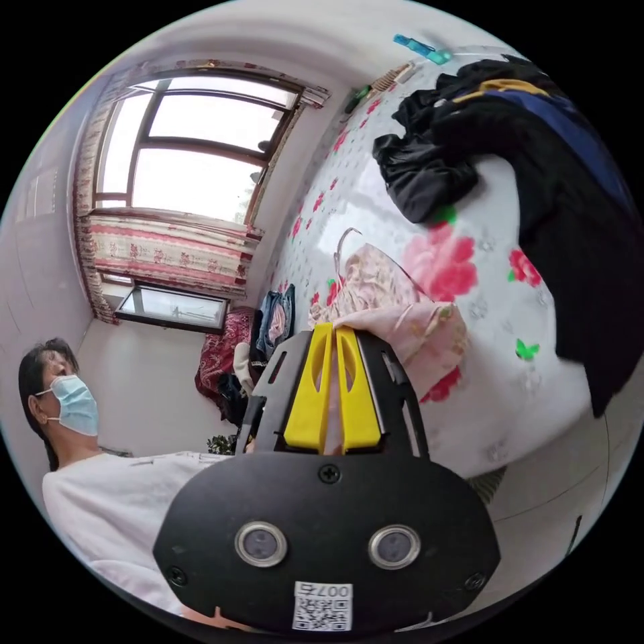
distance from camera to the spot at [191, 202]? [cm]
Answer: Depth: 131.4 cm.
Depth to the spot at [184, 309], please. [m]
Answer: Roughly 1.841 m from the viewpoint.
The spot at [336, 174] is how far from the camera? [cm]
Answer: The depth is 83.0 cm.
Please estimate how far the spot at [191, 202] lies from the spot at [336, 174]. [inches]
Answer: approx 58.7 in
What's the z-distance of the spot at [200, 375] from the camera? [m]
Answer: Its depth is about 1.692 m.
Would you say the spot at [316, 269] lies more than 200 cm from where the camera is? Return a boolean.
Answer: false
